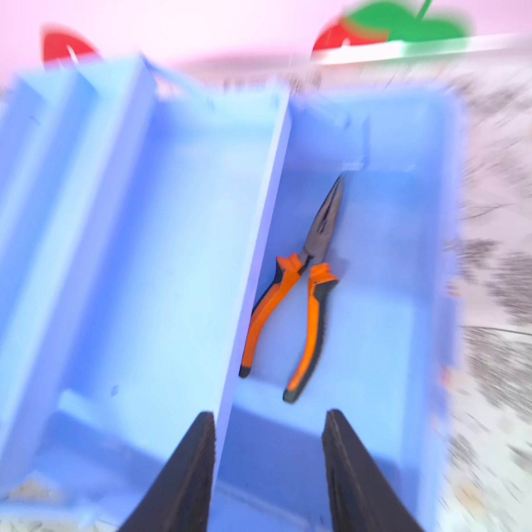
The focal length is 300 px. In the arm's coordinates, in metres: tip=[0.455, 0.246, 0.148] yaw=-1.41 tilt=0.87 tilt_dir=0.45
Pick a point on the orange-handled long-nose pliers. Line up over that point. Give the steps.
Orange-handled long-nose pliers: at (290, 267)
Going straight down, the gripper lands at: (326, 400)
Offset right in the image ≈ -0.017 m
Offset up in the image ≈ 0.088 m
Image right, in the arm's axes = (cos(yaw), sin(yaw)) = (cos(-1.41), sin(-1.41)) = (0.160, -0.987)
Image up, in the arm's axes = (-sin(yaw), cos(yaw)) = (0.987, 0.160)
Move = offset right × image right + offset up × image up = -0.017 × (0.160, -0.987) + 0.088 × (0.987, 0.160) = (0.084, 0.031) m
Goal = tip + move = (0.455, 0.246) + (0.084, 0.031) = (0.539, 0.277) m
Distance to move = √(0.084² + 0.031²) = 0.090 m
Lined up before moving (within 0.02 m)? 0.090 ≥ 0.02, so no
